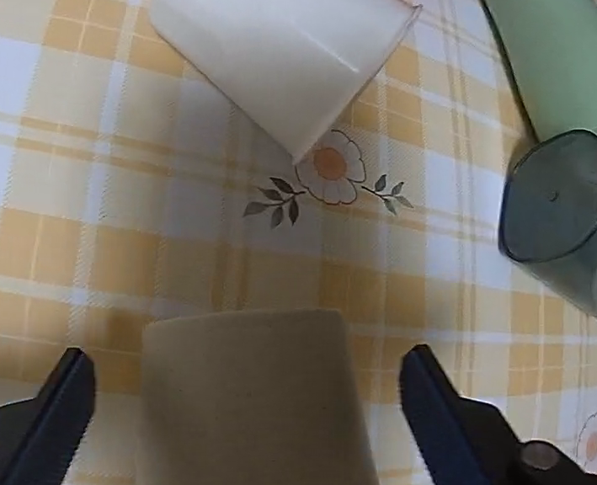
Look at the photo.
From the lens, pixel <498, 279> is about 22cm away.
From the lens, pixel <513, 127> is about 25cm away.
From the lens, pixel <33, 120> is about 14cm away.
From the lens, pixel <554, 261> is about 19cm away.
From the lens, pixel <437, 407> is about 10cm away.
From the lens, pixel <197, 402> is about 12cm away.
